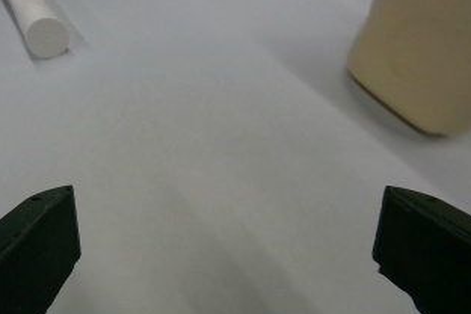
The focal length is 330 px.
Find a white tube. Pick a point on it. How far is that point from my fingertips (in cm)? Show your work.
Where the fingertips would meet: pixel (221, 195), depth ≈ 11.2 cm
White tube: pixel (44, 29), depth ≈ 20.0 cm
Forward = object depth - fingertip depth = 20.0 - 11.2 = 8.8 cm
Right of the fingertips ≈ -10.2 cm
Down from the fingertips ≈ -9.7 cm
Straight-line distance = √(forward² + right² + down²) = √(8.8² + (-10.2)² + (-9.7)²) = 16.6 cm
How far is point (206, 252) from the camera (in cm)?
14.7
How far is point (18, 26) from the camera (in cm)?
23.2
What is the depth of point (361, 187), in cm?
16.7
